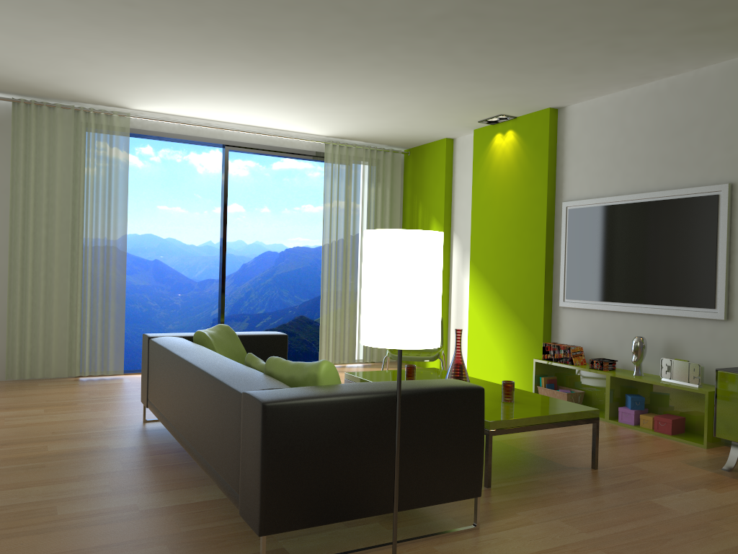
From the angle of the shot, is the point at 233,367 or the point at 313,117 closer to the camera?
the point at 233,367

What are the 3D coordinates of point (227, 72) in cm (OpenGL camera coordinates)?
(-111, 160, -502)

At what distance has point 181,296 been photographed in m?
12.8

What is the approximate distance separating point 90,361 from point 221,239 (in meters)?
1.81

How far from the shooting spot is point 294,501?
2.33 m

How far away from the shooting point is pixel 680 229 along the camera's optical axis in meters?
4.68

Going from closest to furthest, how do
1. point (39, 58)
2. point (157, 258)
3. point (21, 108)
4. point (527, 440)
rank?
1. point (527, 440)
2. point (39, 58)
3. point (21, 108)
4. point (157, 258)

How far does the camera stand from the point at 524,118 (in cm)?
607

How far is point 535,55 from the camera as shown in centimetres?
445

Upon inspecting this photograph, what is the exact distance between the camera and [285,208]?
43.7 feet

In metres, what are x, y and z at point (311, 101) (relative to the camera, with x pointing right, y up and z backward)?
(-0.52, 1.59, -5.80)

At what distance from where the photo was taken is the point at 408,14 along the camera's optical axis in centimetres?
379

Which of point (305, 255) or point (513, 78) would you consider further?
point (305, 255)

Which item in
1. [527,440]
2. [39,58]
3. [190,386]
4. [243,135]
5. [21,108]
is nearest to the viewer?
[190,386]

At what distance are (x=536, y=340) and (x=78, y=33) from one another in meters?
4.41

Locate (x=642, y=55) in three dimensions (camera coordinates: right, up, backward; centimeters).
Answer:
(187, 152, -437)

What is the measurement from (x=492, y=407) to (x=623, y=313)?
205 cm

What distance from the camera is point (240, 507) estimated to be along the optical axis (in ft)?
8.12

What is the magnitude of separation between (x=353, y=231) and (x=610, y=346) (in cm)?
330

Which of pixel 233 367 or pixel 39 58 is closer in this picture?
pixel 233 367

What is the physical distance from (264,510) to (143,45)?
3478 millimetres

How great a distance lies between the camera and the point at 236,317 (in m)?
13.2

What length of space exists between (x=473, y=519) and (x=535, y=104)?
3997 millimetres
